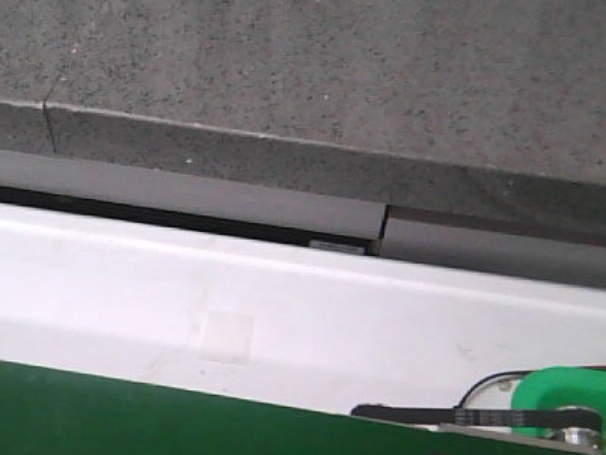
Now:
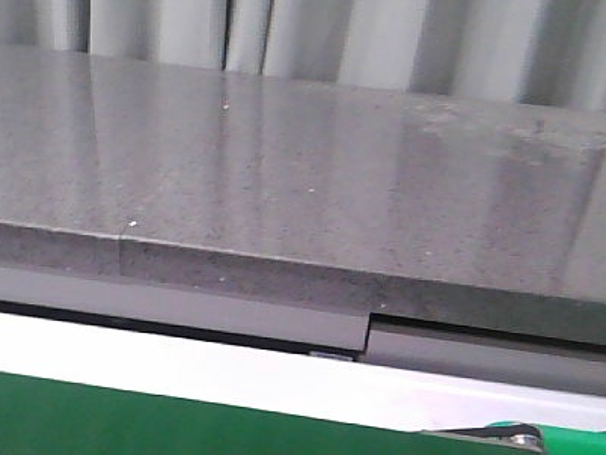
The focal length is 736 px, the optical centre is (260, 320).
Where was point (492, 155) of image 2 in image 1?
out of view
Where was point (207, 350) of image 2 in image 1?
[178, 244]
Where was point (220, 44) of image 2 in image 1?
out of view
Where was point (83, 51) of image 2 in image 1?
out of view
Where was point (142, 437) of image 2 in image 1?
[73, 449]
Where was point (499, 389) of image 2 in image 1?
[550, 293]
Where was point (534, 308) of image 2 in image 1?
out of view
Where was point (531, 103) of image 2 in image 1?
out of view
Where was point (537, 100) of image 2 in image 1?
out of view
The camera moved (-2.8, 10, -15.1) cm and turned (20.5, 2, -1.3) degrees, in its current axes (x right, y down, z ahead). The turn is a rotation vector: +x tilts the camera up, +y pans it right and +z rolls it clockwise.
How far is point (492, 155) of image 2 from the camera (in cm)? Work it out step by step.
Match in image 1: out of view, so can't triangulate
Depth ≈ 83.2 cm
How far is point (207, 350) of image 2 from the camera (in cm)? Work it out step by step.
Match in image 1: (178, 244)
Lens distortion: small
Without the rotation = (178, 244) rotated by (-20.5, -2, 1.3) degrees = (148, 510)
Parallax in y = 510 - 350 = 160 px
Pixels from centre = 510 - 320 = 190 px
Depth = (focal length · move down - pixels from centre · move ahead) / parallax = (736 · 10 - 190 · (-15.1)) / 160 = (7360 - (-2869)) / 160 = 10229 / 160 = 63.9 cm
